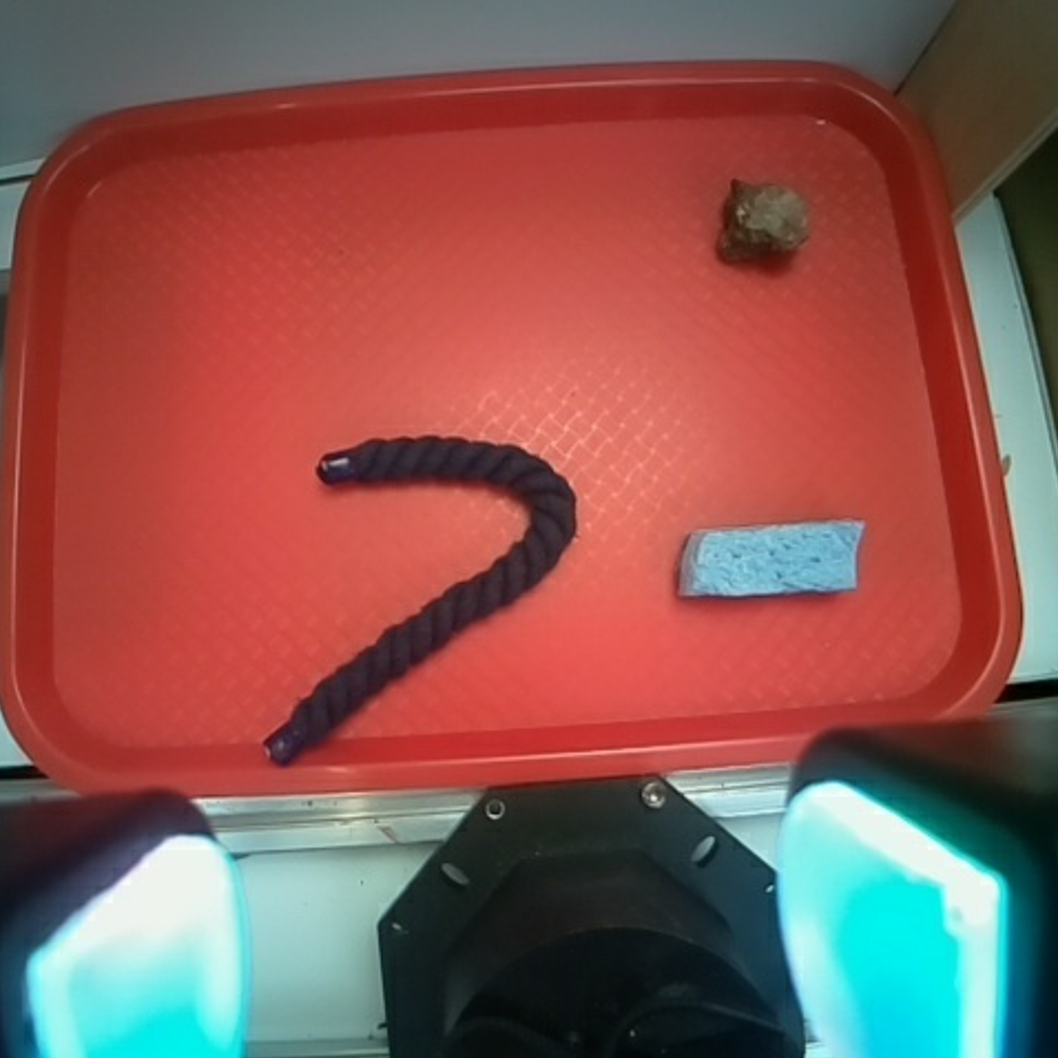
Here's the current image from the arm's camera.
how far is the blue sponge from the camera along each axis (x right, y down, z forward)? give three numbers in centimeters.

(9.9, 0.8, 28.4)

